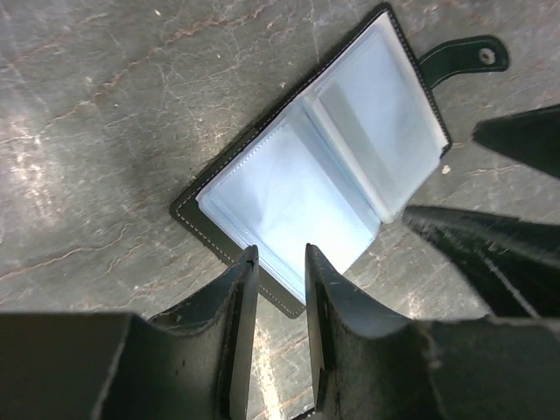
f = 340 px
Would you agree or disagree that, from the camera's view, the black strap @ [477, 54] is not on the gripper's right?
Disagree
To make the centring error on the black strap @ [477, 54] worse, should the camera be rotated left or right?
Left
